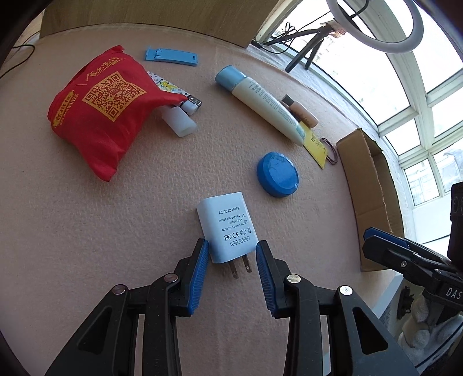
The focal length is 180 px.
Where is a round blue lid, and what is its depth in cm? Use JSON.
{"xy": [277, 174], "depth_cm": 17.4}
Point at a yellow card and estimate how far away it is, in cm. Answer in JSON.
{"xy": [312, 144], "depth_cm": 25.1}
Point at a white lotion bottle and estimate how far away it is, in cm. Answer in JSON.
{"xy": [233, 80], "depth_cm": 18.2}
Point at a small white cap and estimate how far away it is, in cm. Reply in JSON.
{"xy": [174, 116], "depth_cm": 14.4}
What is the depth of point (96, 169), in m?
0.092
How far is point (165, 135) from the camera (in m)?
0.147
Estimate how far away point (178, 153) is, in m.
0.148
